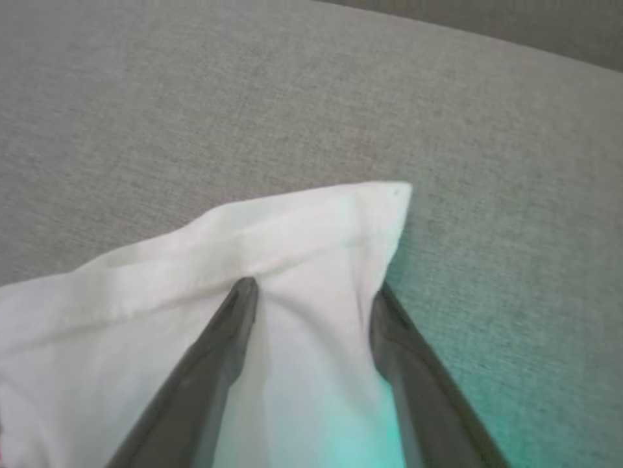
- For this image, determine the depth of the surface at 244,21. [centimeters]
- Around 15.5 cm.
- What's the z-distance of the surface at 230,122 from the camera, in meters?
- Around 0.134 m.
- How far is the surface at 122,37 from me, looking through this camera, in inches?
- Around 6.1 in.
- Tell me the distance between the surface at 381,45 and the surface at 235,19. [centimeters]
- Around 7.0 cm.
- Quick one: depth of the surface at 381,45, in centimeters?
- Around 14.5 cm.
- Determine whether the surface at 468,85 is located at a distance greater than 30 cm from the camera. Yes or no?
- No.
